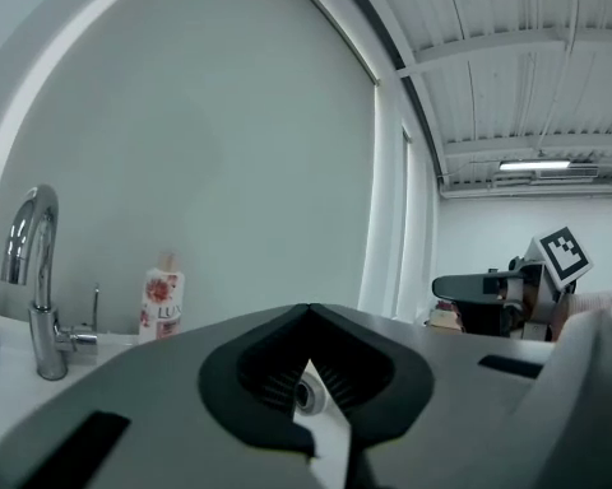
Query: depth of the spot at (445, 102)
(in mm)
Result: 1475 mm
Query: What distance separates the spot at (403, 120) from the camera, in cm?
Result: 160.3 cm
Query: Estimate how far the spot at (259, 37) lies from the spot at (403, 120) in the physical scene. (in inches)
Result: 67.7 in
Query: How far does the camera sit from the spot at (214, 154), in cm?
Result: 46.2 cm
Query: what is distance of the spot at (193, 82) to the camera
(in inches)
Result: 14.5 in
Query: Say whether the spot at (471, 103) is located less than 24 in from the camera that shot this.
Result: No
